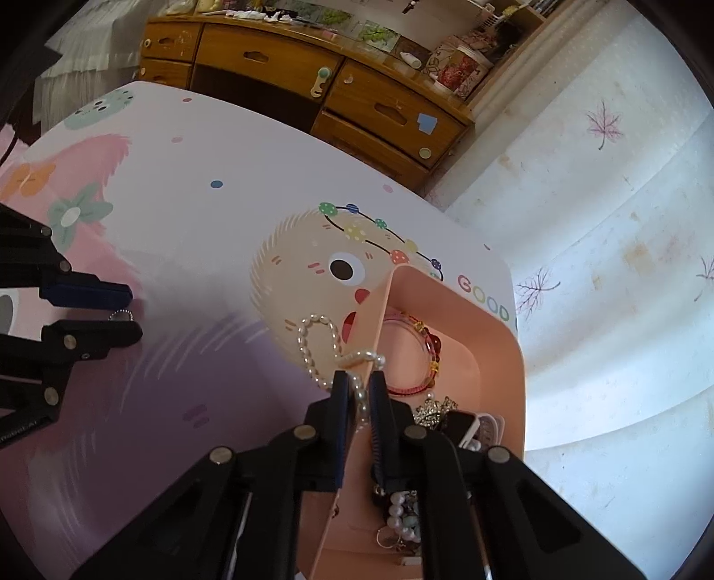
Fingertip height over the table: 4cm
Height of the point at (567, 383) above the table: 5cm
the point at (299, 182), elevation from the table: 0cm
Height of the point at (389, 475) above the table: 9cm
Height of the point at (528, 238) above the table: 4cm
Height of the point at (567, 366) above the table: 6cm
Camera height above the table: 15cm
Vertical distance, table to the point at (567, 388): 5cm
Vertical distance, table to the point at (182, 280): 0cm
